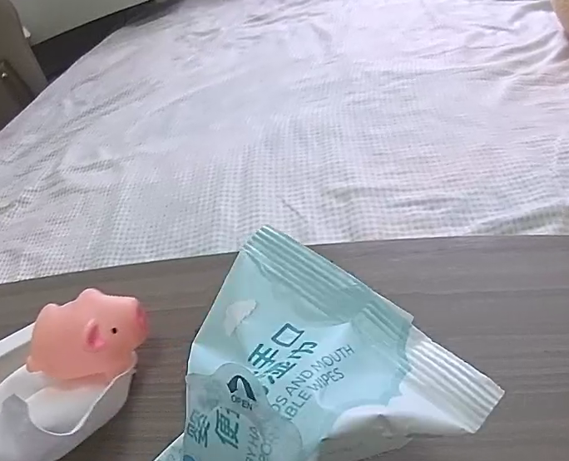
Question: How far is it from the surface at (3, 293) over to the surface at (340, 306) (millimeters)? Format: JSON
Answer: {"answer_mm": 239}

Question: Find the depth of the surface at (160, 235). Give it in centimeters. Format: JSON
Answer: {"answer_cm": 44.4}

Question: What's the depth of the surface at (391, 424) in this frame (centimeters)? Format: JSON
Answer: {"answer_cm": 9.6}

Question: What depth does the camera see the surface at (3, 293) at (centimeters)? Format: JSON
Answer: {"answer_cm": 27.3}

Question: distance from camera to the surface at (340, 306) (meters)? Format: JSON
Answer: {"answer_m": 0.118}

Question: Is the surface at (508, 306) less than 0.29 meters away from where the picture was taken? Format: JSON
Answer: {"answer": true}

